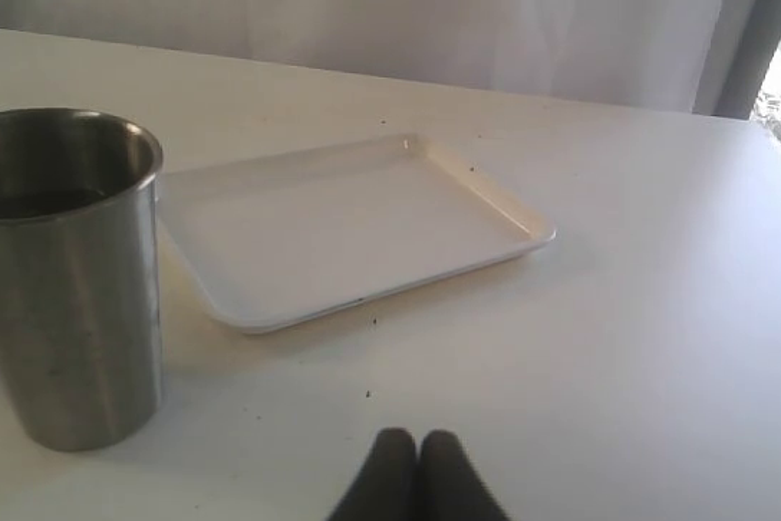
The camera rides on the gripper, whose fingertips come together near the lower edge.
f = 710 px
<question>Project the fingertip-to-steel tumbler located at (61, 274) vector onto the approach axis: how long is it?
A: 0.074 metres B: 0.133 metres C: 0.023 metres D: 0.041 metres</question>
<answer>B: 0.133 metres</answer>
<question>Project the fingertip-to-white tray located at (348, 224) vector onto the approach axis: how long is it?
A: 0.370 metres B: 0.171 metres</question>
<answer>A: 0.370 metres</answer>
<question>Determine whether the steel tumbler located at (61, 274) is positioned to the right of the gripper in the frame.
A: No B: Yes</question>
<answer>A: No</answer>
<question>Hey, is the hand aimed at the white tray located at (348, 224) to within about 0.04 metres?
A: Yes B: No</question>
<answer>B: No</answer>
